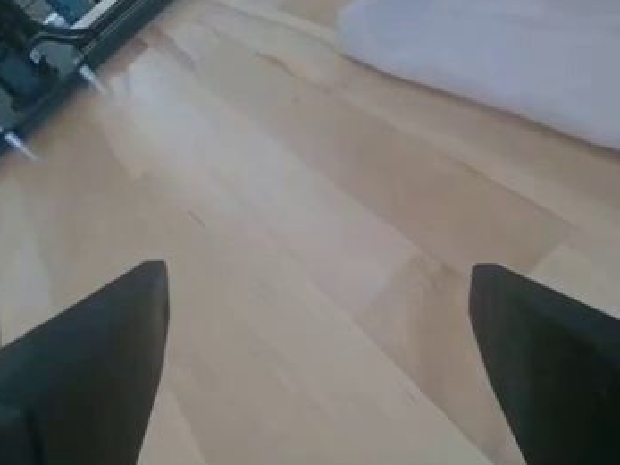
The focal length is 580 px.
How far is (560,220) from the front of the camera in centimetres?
25.6

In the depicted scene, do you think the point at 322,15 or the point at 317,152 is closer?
the point at 317,152

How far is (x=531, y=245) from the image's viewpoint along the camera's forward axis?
0.256 m

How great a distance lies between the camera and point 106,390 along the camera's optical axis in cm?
7.3

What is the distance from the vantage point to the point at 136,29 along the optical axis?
0.651 m

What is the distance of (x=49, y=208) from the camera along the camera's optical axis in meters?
0.495

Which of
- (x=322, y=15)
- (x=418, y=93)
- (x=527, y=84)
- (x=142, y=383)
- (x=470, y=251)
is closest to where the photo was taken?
(x=142, y=383)

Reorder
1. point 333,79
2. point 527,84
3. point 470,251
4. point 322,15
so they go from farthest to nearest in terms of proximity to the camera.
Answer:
1. point 322,15
2. point 333,79
3. point 527,84
4. point 470,251

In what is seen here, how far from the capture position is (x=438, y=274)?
0.270 m

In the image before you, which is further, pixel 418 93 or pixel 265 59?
pixel 265 59

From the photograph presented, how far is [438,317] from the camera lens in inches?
10.13

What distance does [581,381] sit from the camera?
0.080 m

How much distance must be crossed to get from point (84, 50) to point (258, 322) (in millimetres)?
477

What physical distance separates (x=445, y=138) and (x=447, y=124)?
1.1 centimetres

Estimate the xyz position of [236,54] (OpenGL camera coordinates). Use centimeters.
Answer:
(-6.4, 15.4, -49.4)

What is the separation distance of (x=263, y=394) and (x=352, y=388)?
0.150 ft

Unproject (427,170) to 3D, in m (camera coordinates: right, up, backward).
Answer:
(0.062, 0.033, -0.310)

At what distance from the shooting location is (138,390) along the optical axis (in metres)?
0.086

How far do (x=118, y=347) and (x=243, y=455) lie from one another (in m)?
0.205

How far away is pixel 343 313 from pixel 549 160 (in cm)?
12.1

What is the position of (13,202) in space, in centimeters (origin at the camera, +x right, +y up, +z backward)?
(-28.6, 2.8, -54.0)

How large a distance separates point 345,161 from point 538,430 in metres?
0.266
